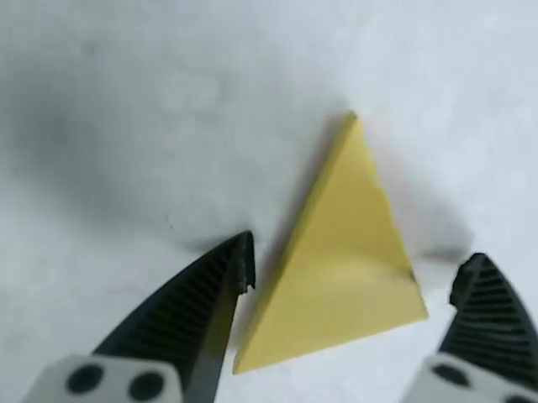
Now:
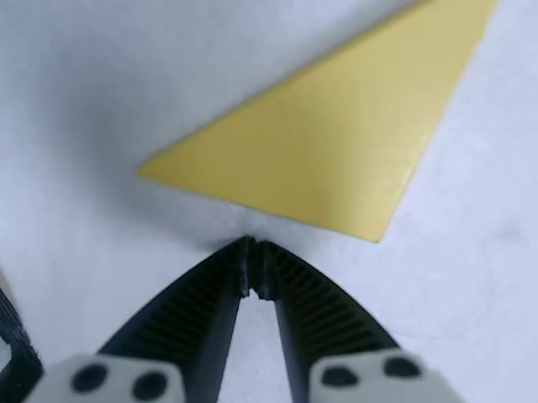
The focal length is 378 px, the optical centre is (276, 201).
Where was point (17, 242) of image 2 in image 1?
out of view
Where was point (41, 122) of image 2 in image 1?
hidden
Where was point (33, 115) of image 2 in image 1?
hidden
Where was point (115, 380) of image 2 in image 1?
on the gripper
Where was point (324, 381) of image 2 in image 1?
on the gripper
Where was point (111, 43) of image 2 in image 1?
hidden
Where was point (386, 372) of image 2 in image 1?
on the gripper
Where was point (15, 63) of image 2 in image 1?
hidden
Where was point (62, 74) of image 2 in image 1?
hidden
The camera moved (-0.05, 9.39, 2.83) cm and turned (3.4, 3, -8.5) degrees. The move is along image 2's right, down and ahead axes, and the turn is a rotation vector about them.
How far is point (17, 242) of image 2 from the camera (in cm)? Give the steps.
Same point in image 1: out of view, so can't triangulate
Estimated depth ≈ 13.6 cm
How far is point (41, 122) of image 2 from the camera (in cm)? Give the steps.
Same point in image 1: hidden, so can't triangulate
Estimated depth ≈ 11.5 cm
